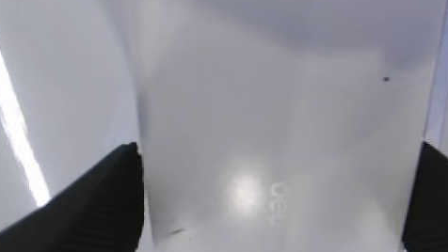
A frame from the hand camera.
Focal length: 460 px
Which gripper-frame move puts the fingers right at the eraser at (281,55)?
0.3 centimetres right, 3.6 centimetres up, 0.8 centimetres back
